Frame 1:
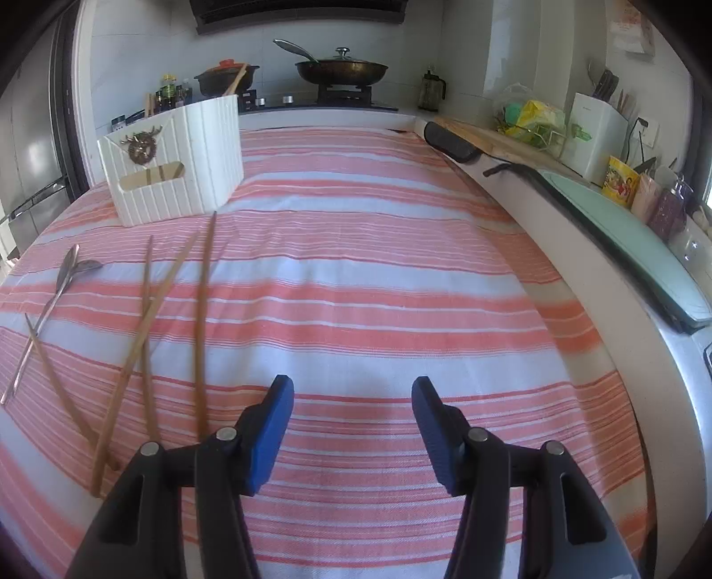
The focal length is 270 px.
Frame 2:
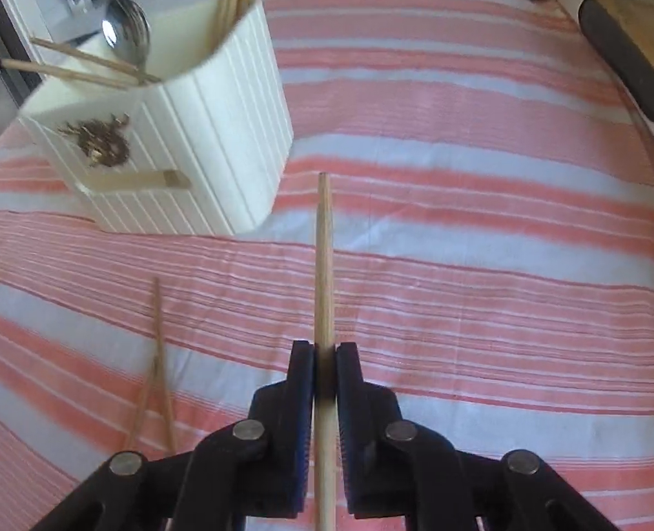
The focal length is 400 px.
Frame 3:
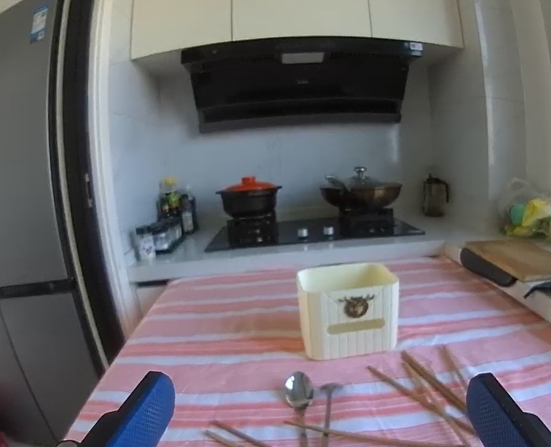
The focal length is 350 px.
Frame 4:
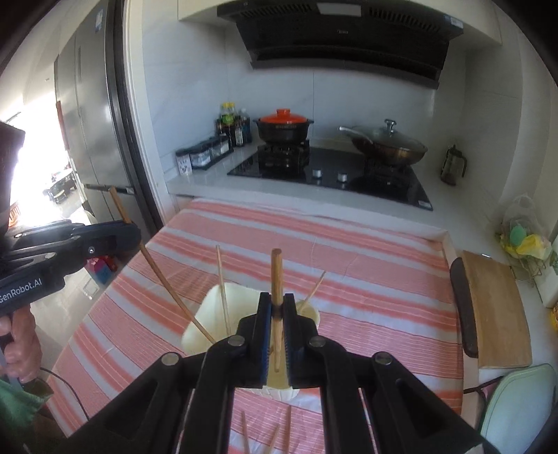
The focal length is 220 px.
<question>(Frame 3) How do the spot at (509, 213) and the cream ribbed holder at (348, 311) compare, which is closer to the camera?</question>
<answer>It looks like the cream ribbed holder at (348, 311) is nearer.</answer>
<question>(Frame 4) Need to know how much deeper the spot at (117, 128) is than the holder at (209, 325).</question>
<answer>By about 31.0 cm.</answer>
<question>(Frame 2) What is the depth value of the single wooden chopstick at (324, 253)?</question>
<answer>Estimated at 14.0 cm.</answer>
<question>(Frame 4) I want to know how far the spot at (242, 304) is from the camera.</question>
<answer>That's 30.8 cm.</answer>
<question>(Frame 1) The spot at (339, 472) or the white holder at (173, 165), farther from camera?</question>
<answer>Probably the white holder at (173, 165).</answer>
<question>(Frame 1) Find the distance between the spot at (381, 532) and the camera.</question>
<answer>Around 8.5 cm.</answer>
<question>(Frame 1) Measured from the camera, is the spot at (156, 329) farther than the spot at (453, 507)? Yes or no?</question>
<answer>yes</answer>
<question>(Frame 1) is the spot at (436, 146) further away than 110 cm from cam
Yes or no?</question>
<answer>no</answer>
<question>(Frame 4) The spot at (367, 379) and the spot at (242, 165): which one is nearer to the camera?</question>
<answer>the spot at (367, 379)</answer>
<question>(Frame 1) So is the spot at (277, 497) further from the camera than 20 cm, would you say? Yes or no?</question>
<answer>no</answer>
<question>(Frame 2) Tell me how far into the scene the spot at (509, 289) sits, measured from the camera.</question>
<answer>Its depth is about 21.9 cm.</answer>
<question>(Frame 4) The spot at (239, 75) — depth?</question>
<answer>That's 89.8 cm.</answer>
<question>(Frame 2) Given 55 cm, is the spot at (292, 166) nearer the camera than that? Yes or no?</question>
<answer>yes</answer>
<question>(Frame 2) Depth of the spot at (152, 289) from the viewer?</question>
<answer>Approximately 25.4 cm.</answer>
